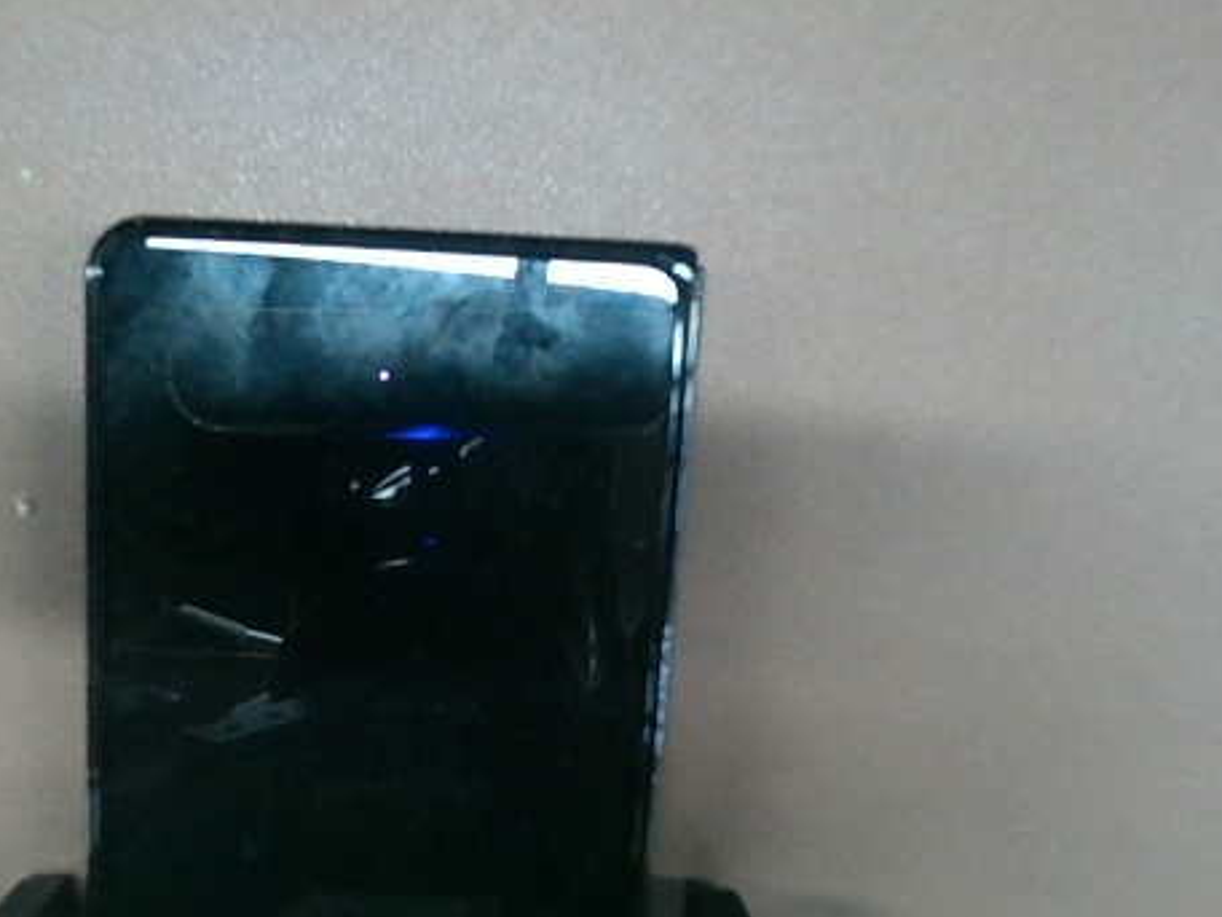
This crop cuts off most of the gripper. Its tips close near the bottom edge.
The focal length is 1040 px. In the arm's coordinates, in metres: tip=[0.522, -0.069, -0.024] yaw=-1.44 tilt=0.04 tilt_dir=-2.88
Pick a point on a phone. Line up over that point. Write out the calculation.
Phone: pixel (387, 451)
Spot straight below the gripper: (388, 912)
Offset right in the picture ≈ 0.003 m
Offset up in the picture ≈ 0.075 m
Picture right, in the arm's axes = (cos(yaw), sin(yaw)) = (cos(-1.44), sin(-1.44)) = (0.130, -0.991)
Picture up, in the arm's axes = (-sin(yaw), cos(yaw)) = (0.991, 0.130)
Move = offset right × picture right + offset up × picture up = 0.003 × (0.130, -0.991) + 0.075 × (0.991, 0.130) = (0.075, 0.007) m
Target = tip + move = (0.522, -0.069) + (0.075, 0.007) = (0.597, -0.062) m
Length of the move = √(0.075² + 0.007²) = 0.075 m
Already lined up (within 0.02 m)? 0.075 ≥ 0.02, so no
